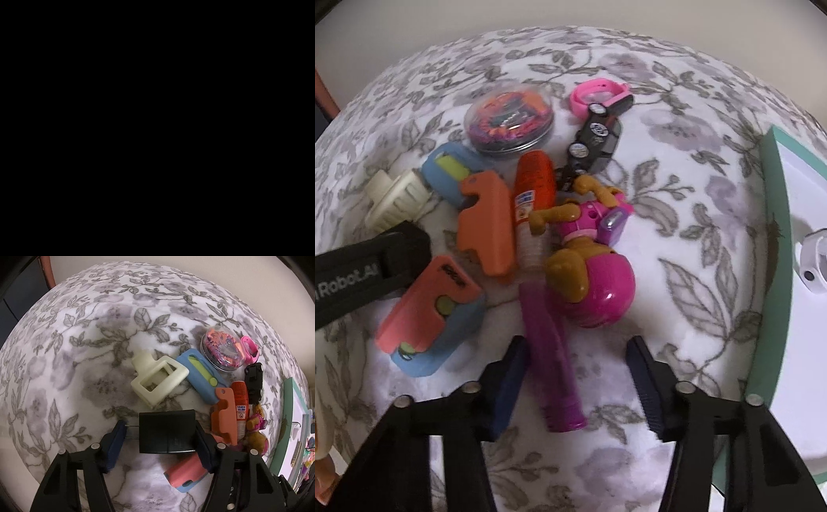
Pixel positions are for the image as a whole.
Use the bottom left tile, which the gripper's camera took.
### The black rectangular plastic block seen at 167,431 — depth? Round it. Tell me briefly.
4 inches, roughly.

### Tell me the distance from the viewpoint to the green slider seen at 199,368. Round it. Tell me briefly.
Maybe 5 inches.

### What is the depth value of the spot at 255,368? Round it. Tell me briefly.
It's 6 inches away.

### By how much does the camera's distance to the spot at 134,320 exceed its distance to the spot at 149,455? Round it. Tell me briefly.
Roughly 2 inches.

